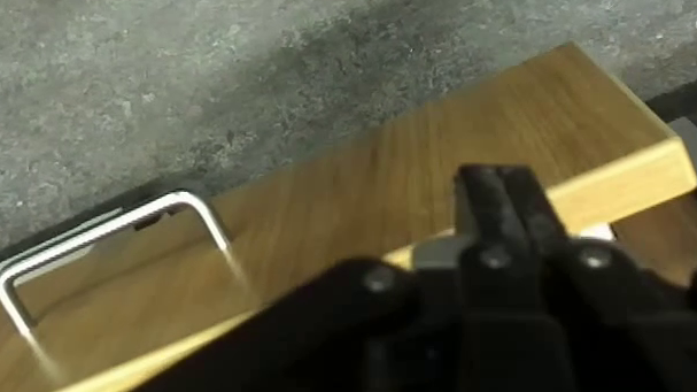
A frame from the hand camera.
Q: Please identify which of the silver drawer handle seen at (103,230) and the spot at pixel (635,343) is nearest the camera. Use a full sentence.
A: Of the silver drawer handle seen at (103,230) and the spot at pixel (635,343), the camera is closer to the spot at pixel (635,343).
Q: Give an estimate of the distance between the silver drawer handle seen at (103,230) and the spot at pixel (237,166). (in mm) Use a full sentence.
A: Going straight from the silver drawer handle seen at (103,230) to the spot at pixel (237,166) covers 815 mm.
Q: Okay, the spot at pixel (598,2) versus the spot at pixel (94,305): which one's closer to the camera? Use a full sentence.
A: Of the spot at pixel (598,2) and the spot at pixel (94,305), the shallower in depth is the spot at pixel (94,305).
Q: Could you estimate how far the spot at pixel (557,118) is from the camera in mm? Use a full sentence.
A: Seen from the camera, the spot at pixel (557,118) lies at a depth of 314 mm.
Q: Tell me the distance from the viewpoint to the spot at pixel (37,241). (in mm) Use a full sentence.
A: The estimated depth of the spot at pixel (37,241) from the camera is 1227 mm.
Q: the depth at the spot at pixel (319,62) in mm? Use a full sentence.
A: The spot at pixel (319,62) is at a depth of 1106 mm.
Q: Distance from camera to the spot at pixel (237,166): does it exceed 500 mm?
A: yes
